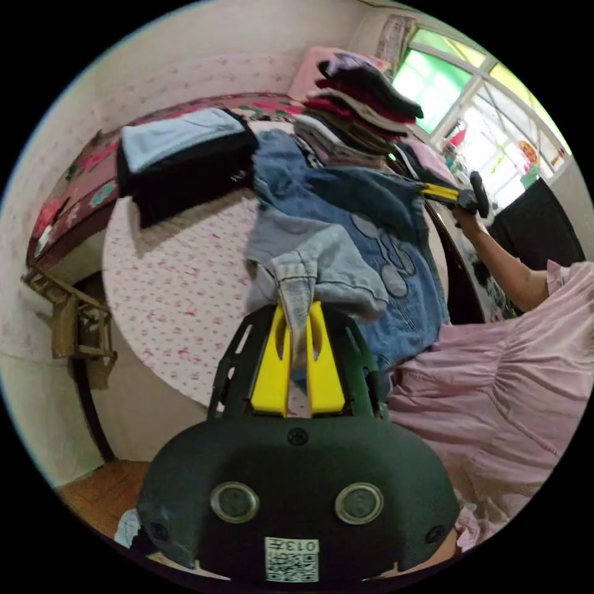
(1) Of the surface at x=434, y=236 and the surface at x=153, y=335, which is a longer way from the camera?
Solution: The surface at x=434, y=236.
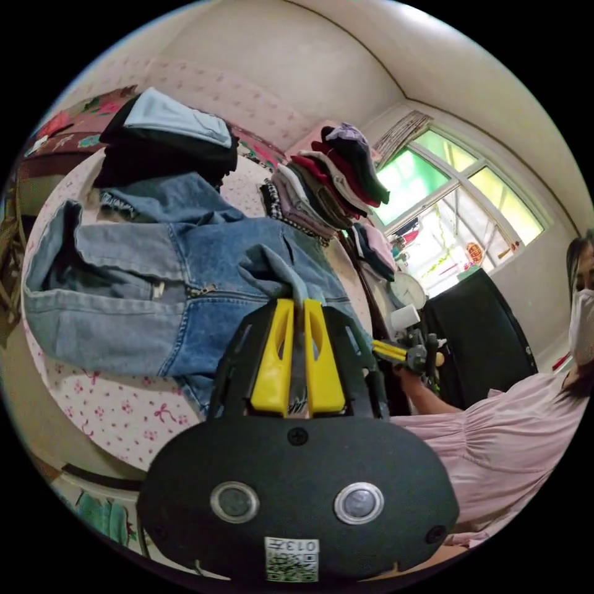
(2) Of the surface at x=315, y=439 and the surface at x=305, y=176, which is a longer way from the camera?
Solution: The surface at x=305, y=176.
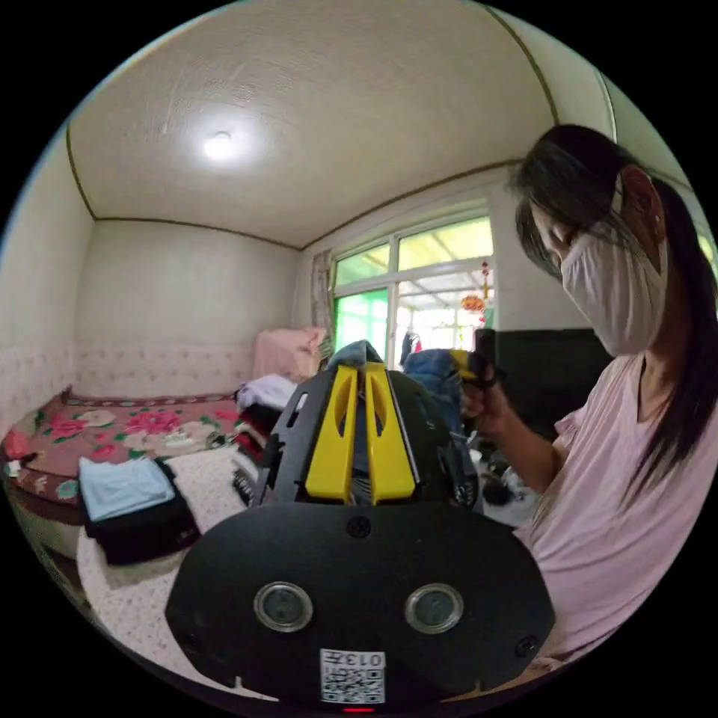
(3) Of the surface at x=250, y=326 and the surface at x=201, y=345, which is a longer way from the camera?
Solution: The surface at x=250, y=326.
